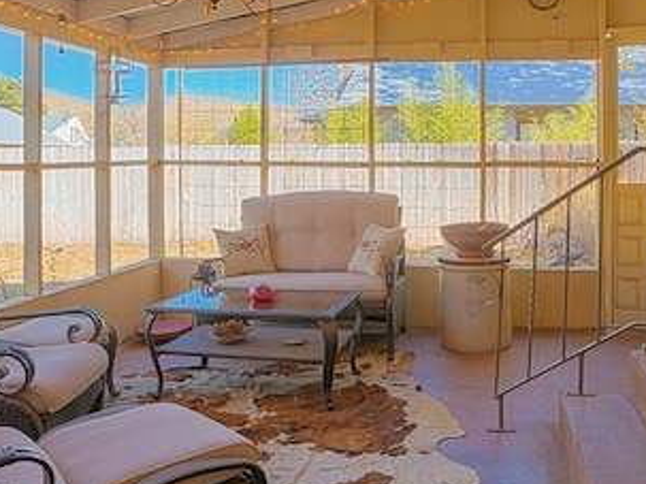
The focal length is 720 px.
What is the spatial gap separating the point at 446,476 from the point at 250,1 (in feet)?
12.7

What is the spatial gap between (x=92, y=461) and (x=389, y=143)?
4.14 metres

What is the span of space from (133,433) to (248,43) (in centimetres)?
426

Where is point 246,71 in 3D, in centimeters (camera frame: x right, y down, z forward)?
(-65, -148, 612)

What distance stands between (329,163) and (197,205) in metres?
1.24

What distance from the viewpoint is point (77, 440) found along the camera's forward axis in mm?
2458

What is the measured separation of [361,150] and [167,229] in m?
1.85

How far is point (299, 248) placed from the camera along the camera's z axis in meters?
5.62

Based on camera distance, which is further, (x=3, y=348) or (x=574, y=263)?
(x=574, y=263)

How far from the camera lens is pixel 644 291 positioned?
17.8 feet

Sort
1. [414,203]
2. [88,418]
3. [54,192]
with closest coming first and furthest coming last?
[88,418]
[54,192]
[414,203]

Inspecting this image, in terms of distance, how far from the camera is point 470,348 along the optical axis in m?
4.99

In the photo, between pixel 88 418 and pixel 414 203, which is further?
pixel 414 203

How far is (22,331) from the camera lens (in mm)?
3800

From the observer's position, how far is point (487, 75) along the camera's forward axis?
5.68m

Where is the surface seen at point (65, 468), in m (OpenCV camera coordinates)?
(-0.77, 0.67, 2.28)

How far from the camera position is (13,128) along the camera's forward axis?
15.0ft

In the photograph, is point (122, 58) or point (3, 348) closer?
point (3, 348)

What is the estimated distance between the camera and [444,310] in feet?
16.7

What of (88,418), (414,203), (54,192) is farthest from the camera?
(414,203)

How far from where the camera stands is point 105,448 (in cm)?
235

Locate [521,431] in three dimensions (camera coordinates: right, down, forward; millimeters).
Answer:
(955, 900, 3476)

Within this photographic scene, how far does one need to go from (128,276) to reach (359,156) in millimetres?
2080
